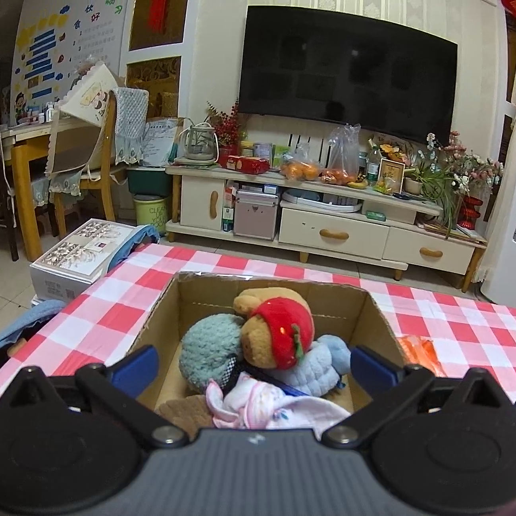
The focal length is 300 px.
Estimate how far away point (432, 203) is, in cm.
119.3
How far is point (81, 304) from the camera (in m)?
0.36
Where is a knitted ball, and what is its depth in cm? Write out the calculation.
Location: (212, 348)
Opposite edges: (181, 351), (241, 355)
Size in the image = √((241 - 181)² + (355 - 351)²) = 60 px
Physical size ≈ 4.9 cm
Depth = focal length · physical size / size in the image = 300 · 4.9 / 60 = 24.5 cm
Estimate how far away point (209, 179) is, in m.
1.27
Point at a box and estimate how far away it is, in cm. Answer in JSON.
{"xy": [69, 267], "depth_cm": 44.3}
